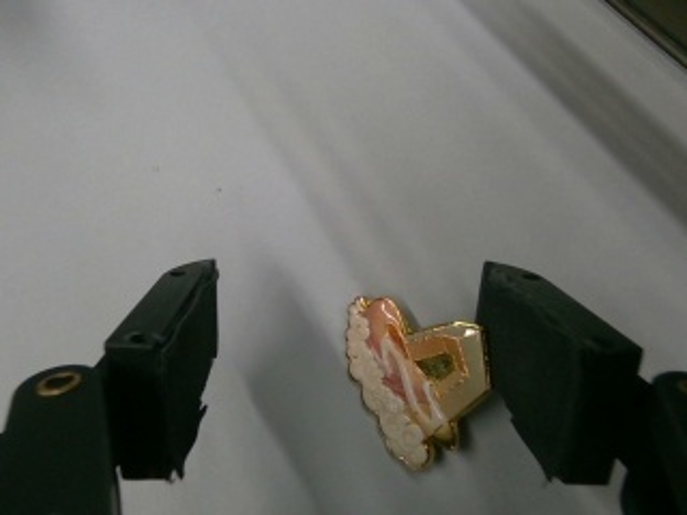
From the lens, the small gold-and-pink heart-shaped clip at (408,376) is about 102 mm away.
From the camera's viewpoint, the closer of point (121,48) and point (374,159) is point (374,159).
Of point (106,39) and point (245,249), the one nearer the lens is point (245,249).
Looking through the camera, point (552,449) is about 68 mm away.
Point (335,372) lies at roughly 111 mm from the camera.
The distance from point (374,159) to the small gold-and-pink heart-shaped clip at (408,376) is 59 mm.
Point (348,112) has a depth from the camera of 134 mm.
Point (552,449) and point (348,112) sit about 99 mm from each other.
